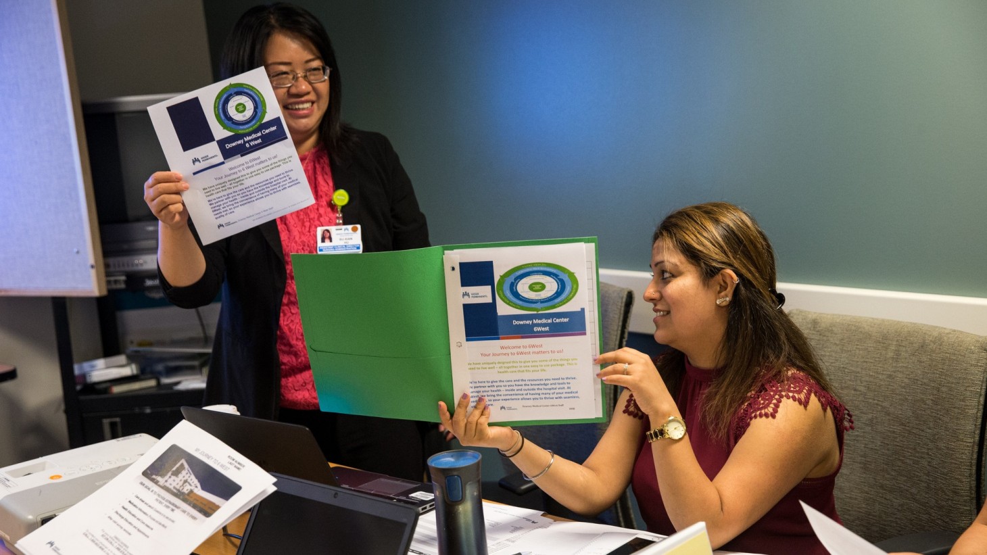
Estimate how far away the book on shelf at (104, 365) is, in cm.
329.3
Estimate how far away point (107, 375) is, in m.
3.22
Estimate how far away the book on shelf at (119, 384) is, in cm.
319.7
